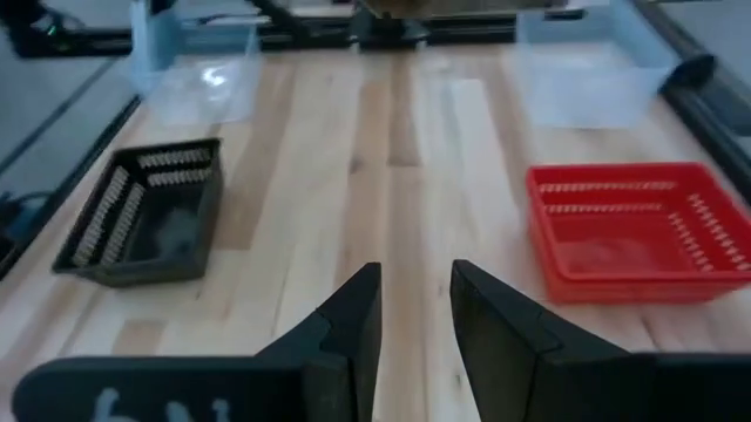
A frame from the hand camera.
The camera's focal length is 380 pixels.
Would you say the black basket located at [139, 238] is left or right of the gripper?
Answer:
left
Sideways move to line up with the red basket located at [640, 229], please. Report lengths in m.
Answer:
right by 0.231
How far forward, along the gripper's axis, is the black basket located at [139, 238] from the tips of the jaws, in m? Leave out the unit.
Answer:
0.259
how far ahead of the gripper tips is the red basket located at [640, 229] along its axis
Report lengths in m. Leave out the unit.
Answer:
0.233
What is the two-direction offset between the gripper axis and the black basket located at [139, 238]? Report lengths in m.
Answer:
left by 0.259, down by 0.102
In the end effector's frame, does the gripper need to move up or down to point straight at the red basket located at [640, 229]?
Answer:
down
